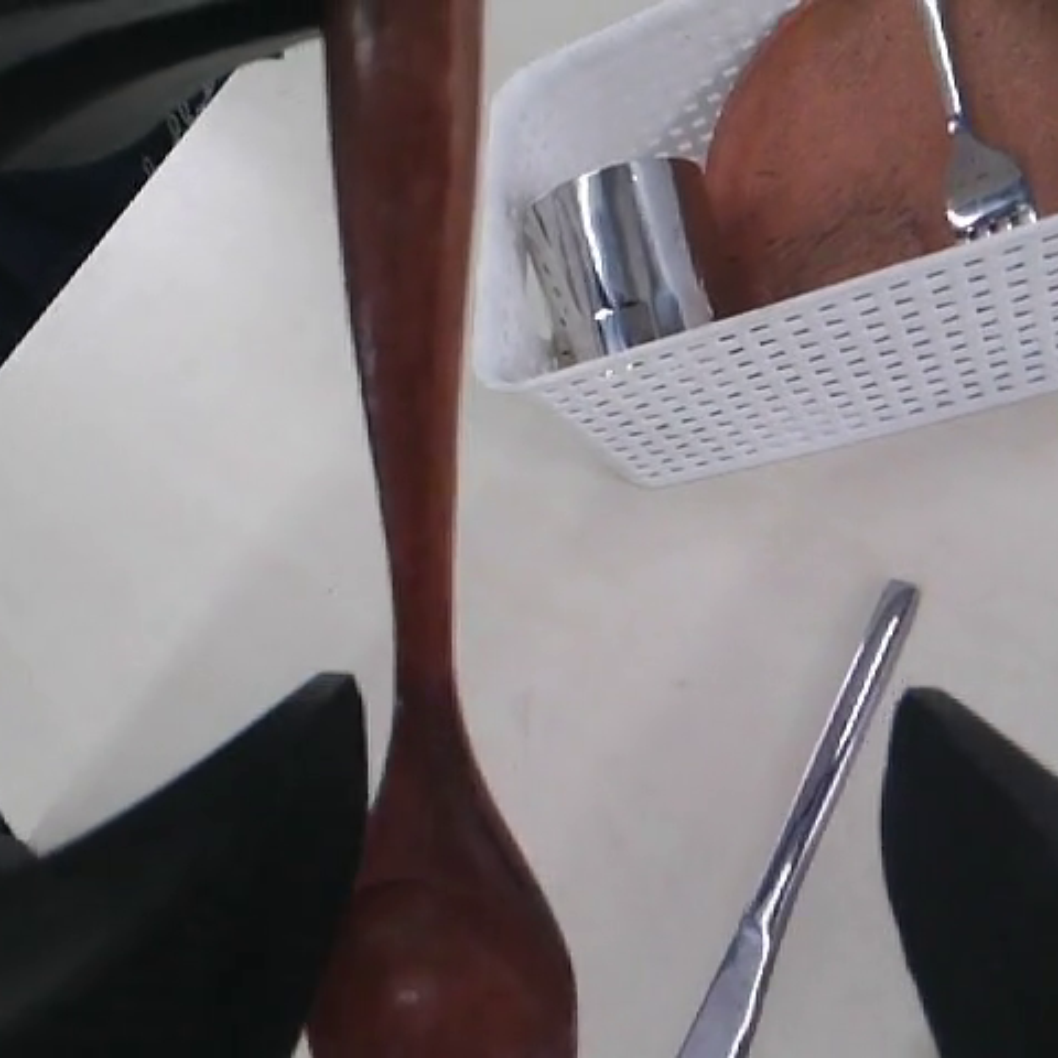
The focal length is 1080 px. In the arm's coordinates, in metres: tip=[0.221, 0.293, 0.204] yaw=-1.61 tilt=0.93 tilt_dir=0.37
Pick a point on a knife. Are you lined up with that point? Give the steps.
Knife: at (799, 838)
Where the gripper would land if lowered straight down: (973, 944)
Offset right in the picture ≈ -0.045 m
Offset up in the picture ≈ 0.029 m
Picture right, in the arm's axes = (cos(yaw), sin(yaw)) = (cos(-1.61), sin(-1.61)) = (-0.039, -0.999)
Picture up, in the arm's axes = (-sin(yaw), cos(yaw)) = (0.999, -0.039)
Move = offset right × picture right + offset up × picture up = -0.045 × (-0.039, -0.999) + 0.029 × (0.999, -0.039) = (0.031, 0.044) m
Goal = tip + move = (0.221, 0.293) + (0.031, 0.044) = (0.252, 0.337) m
Distance to move = √(0.031² + 0.044²) = 0.054 m
Lined up (within 0.02 m)? 0.054 ≥ 0.02, so no
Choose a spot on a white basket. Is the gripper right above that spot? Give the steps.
White basket: at (889, 353)
Where the gripper would land if lowered straight down: (973, 944)
Offset right in the picture ≈ 0.008 m, ignoring height (the point only appears left of the landing spot because of the viewpoint)
Offset up in the picture ≈ 0.158 m
Picture right, in the arm's axes = (cos(yaw), sin(yaw)) = (cos(-1.61), sin(-1.61)) = (-0.039, -0.999)
Picture up, in the arm's axes = (-sin(yaw), cos(yaw)) = (0.999, -0.039)
Move = offset right × picture right + offset up × picture up = 0.008 × (-0.039, -0.999) + 0.158 × (0.999, -0.039) = (0.158, -0.014) m
Goal = tip + move = (0.221, 0.293) + (0.158, -0.014) = (0.379, 0.279) m
Distance to move = √(0.158² + (-0.014)²) = 0.159 m
Lined up (within 0.02 m)? 0.159 ≥ 0.02, so no
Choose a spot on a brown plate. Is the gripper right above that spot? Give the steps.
Brown plate: at (845, 133)
Where the gripper would land if lowered straight down: (973, 944)
Offset right in the picture ≈ 0.001 m
Offset up in the picture ≈ 0.257 m
Picture right, in the arm's axes = (cos(yaw), sin(yaw)) = (cos(-1.61), sin(-1.61)) = (-0.039, -0.999)
Picture up, in the arm's axes = (-sin(yaw), cos(yaw)) = (0.999, -0.039)
Move = offset right × picture right + offset up × picture up = 0.001 × (-0.039, -0.999) + 0.257 × (0.999, -0.039) = (0.257, -0.011) m
Goal = tip + move = (0.221, 0.293) + (0.257, -0.011) = (0.478, 0.282) m
Distance to move = √(0.257² + (-0.011)²) = 0.257 m
Lined up (within 0.02 m)? 0.257 ≥ 0.02, so no
